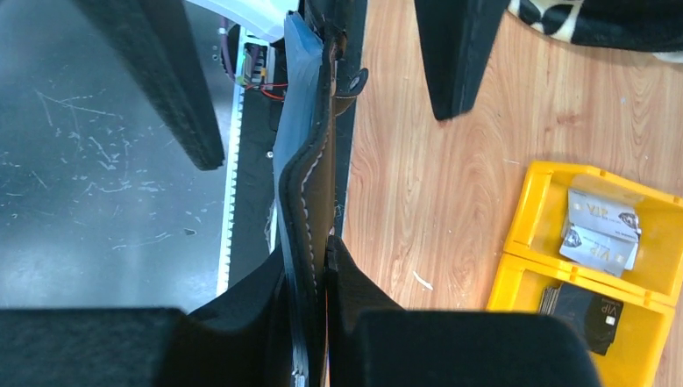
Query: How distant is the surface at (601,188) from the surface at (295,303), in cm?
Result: 49.0 centimetres.
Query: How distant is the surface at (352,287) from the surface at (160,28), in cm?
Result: 6.8 centimetres.
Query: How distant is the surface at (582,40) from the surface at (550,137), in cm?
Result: 12.6 centimetres.
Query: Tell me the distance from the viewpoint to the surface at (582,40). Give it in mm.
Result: 486 millimetres.
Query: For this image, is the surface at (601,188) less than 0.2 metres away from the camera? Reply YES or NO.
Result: NO.
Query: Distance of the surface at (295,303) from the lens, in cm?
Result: 8.9 centimetres.
